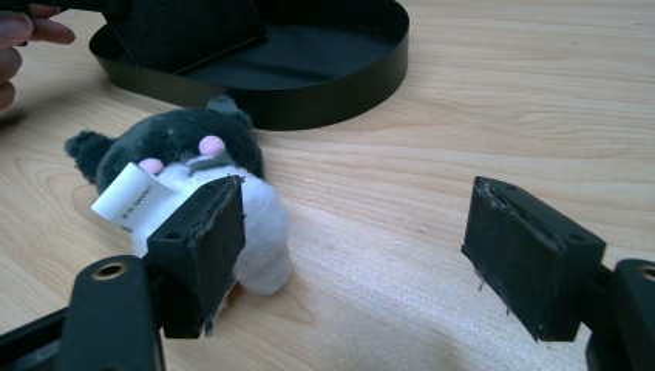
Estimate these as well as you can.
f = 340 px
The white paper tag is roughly two centimetres across.
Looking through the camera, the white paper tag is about ten centimetres away.
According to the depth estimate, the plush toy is fourteen centimetres from the camera.
